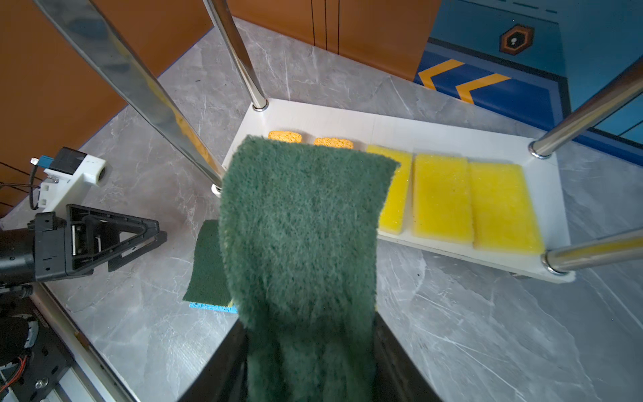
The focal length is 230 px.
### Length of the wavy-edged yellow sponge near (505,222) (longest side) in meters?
0.114 meters

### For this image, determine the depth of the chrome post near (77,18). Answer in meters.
0.150 meters

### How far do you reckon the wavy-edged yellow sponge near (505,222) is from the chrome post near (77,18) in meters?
0.442 meters

